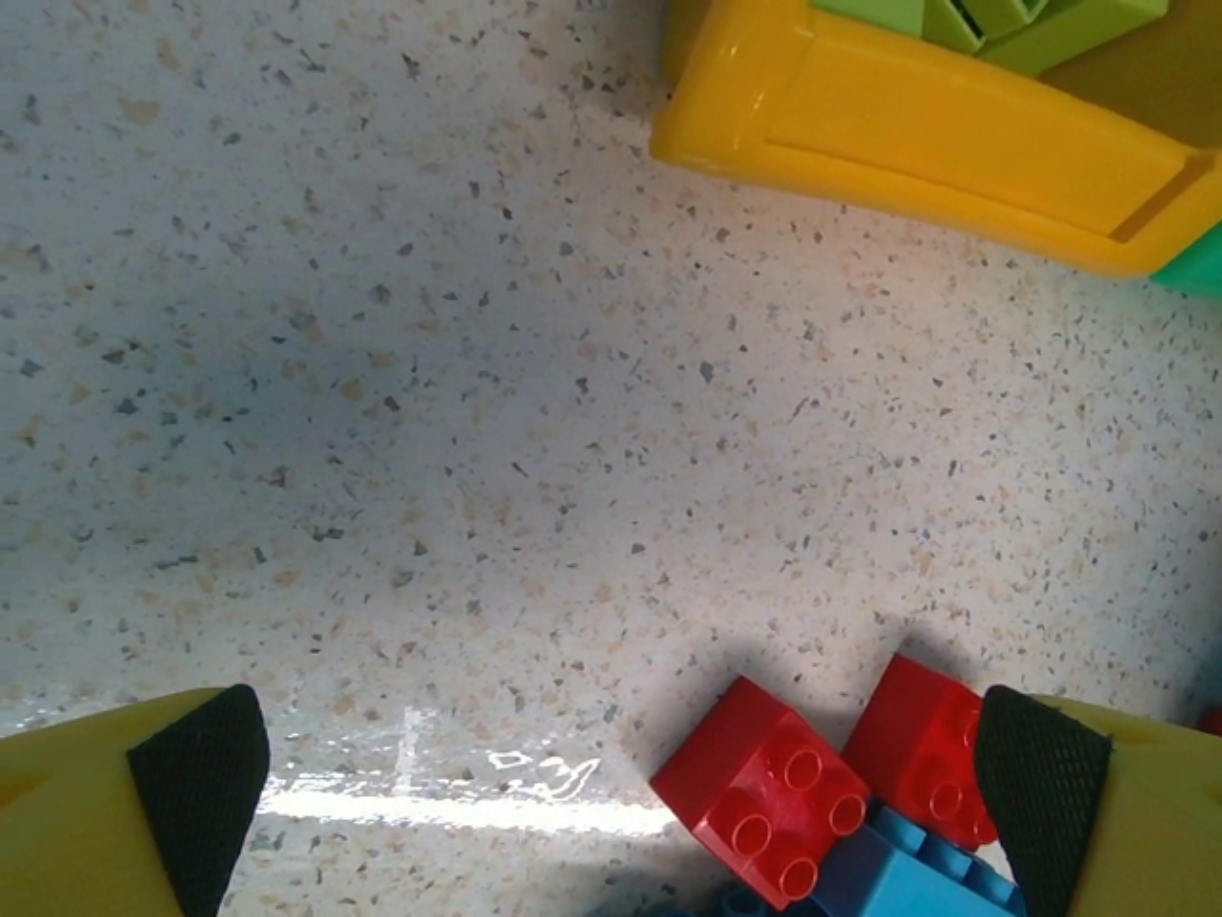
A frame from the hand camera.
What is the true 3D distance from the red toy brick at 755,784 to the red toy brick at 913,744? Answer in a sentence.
I get 43 mm.
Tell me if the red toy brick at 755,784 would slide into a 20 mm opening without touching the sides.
no
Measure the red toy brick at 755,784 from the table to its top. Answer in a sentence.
I'd say 24 mm.
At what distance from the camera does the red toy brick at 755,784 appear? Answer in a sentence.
The red toy brick at 755,784 sits about 147 mm away.
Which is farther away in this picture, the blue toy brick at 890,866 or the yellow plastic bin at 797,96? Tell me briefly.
Probably the blue toy brick.
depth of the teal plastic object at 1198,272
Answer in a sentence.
That's 159 mm.
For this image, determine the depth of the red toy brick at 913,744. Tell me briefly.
Somewhere near 165 mm.
